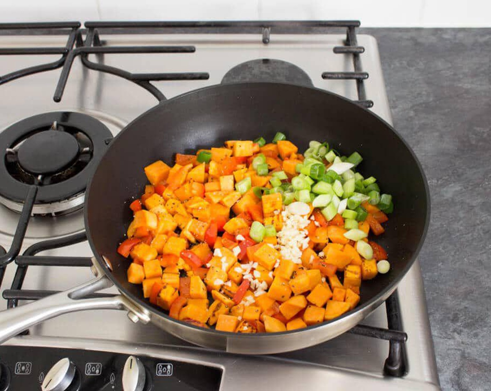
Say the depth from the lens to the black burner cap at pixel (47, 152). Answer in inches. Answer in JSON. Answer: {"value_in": 27.3}
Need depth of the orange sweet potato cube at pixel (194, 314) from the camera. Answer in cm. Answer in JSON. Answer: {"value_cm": 61.2}
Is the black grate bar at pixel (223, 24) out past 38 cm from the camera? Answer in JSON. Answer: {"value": true}
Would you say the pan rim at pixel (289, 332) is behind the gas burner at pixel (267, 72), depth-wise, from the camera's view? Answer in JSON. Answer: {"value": false}
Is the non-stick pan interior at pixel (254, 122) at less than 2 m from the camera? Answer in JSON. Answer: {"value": true}
